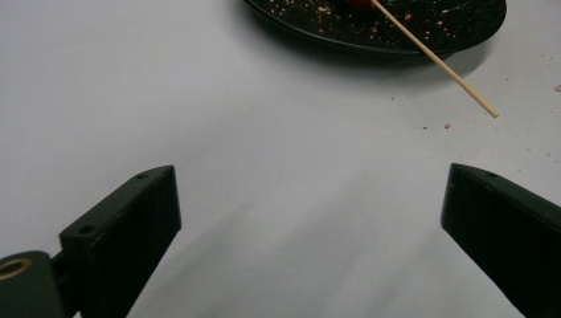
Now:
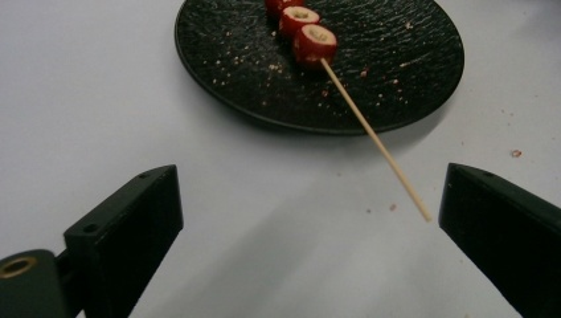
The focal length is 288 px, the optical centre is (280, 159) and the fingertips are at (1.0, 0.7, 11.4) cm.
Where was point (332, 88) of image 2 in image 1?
[380, 26]
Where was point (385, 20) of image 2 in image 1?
out of view
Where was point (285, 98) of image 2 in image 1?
[338, 31]
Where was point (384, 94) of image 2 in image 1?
[431, 32]
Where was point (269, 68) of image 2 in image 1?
[318, 9]
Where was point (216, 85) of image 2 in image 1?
[274, 14]
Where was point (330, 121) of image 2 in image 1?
[385, 45]
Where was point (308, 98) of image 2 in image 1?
[360, 32]
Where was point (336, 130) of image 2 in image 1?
[391, 50]
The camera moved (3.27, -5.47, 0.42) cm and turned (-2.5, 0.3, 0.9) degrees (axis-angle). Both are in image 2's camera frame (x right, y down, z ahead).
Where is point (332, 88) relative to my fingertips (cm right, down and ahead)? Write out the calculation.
Same point in image 1: (380, 26)
Lens distortion: small
Without the rotation = (380, 26) rotated by (2.5, -0.3, -0.9) degrees = (378, 9)
Disparity in y = 9 - 88 = -79 px
Pixels from centre = 9 - 159 = -150 px
Depth = (focal length * move down - pixels from centre * move ahead) / disparity = (288 * (-5.47) - (-150) * 0.42) / (-79) = (-1575.36 - (-63)) / (-79) = -1512.36 / (-79) = 19.1 cm
Right of the camera = (x - centre x) * depth / focal length = (332 - 280) * 19.1 / 288 = 3.4 cm
Down from the camera = (y - centre y) * depth / focal length = (88 - 159) * 19.1 / 288 = -4.7 cm
From the fingertips = (right, down, depth) - fingertips = (3.4, -4.7, 19.1) - (1.0, 0.7, 11.4) = (2.4, -5.4, 7.7) cm
Would closing now pinch that exact spot? no
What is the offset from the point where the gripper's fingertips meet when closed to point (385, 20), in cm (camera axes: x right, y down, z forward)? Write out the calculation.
Same point in image 1: out of view, so can't triangulate
Estimated depth ≈ 23.5 cm
Right of the camera = (x - centre x) * depth / focal length = (385 - 280) * 23.5 / 288 = 8.6 cm
Down from the camera = (y - centre y) * depth / focal length = (20 - 159) * 23.5 / 288 = -11.3 cm
From the fingertips = (right, down, depth) - fingertips = (8.6, -11.3, 23.5) - (1.0, 0.7, 11.4) = (7.6, -12.0, 12.1) cm
Would closing now pinch that exact spot? no
